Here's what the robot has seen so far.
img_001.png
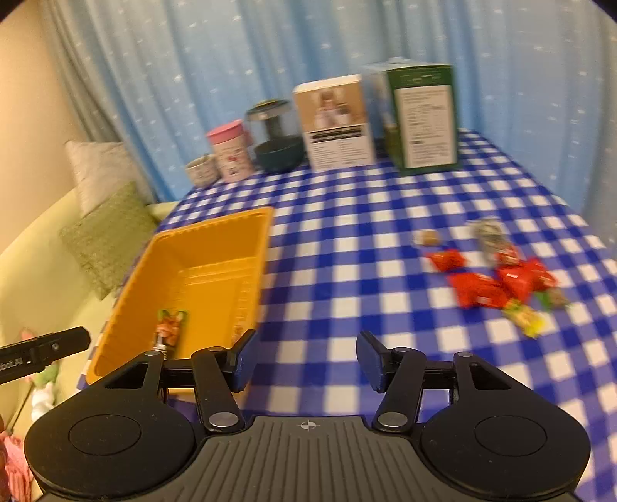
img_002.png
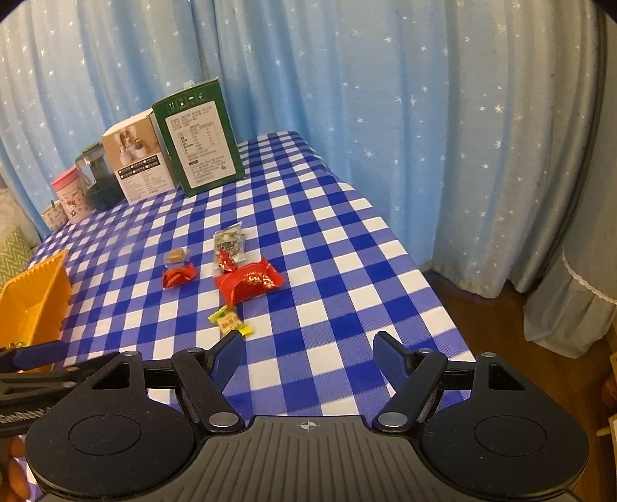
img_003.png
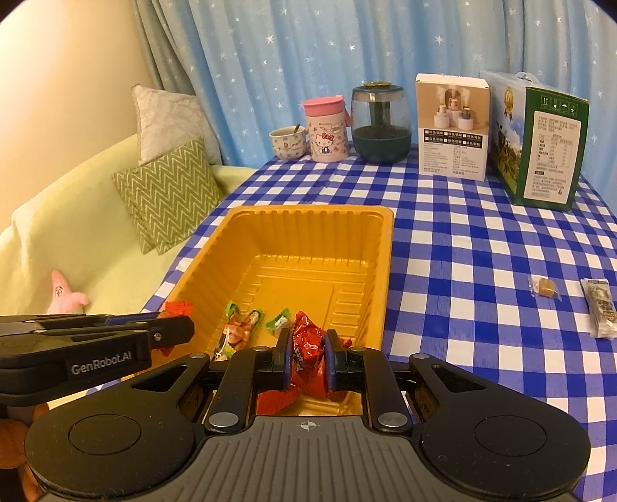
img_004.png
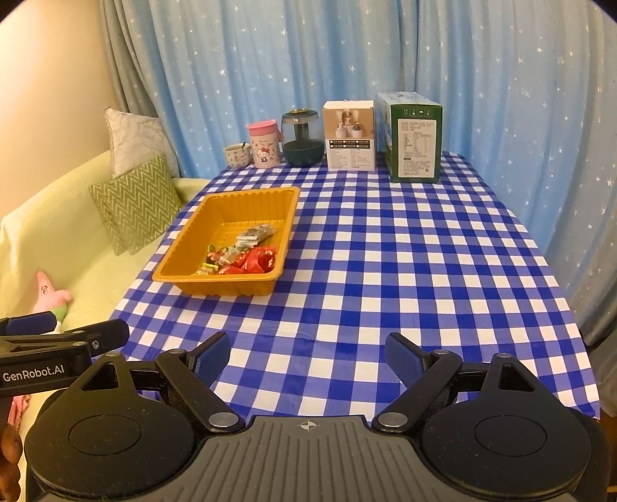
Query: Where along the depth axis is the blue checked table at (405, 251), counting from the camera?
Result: Looks like 0.488 m.
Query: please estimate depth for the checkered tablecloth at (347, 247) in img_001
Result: Approximately 0.394 m.
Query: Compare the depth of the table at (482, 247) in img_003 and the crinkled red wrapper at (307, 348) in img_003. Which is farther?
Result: The table is the more distant one.
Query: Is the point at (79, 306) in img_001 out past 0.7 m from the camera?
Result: yes
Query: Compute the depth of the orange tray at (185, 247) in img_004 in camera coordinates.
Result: Maybe 0.494 m.
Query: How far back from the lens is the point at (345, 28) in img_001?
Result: It's about 0.520 m away.
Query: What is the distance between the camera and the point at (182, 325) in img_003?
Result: Roughly 0.186 m from the viewpoint.
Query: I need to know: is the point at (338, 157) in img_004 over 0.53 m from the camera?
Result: yes
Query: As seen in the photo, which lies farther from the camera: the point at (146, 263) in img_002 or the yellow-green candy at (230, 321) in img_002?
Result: The point at (146, 263) in img_002.
